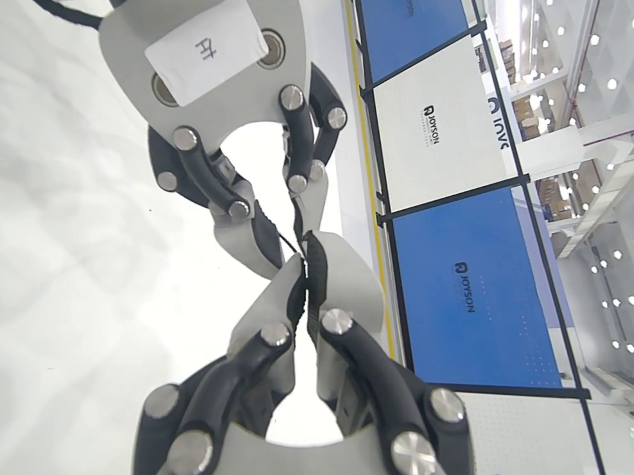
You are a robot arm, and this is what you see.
**What's the biggest dimension of the white label seen at (x=211, y=47)? (in centimeters) Reply in plain English.**
That's around 3.8 centimeters.

**the depth at the white label seen at (x=211, y=47)? (in centimeters) Reply in plain English.**
Around 10.1 centimeters.

